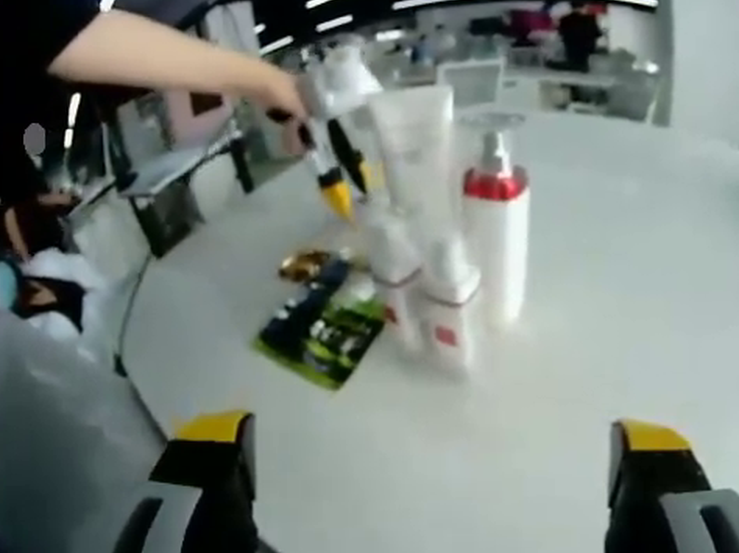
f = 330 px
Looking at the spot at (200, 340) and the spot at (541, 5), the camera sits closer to the spot at (200, 340).
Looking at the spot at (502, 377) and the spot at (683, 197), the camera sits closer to the spot at (502, 377).
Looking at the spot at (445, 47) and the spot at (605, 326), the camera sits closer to the spot at (605, 326).
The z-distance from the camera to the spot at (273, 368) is 28 centimeters.
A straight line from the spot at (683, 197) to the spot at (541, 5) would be 391 centimeters long.
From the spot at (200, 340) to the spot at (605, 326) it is 40 centimeters.
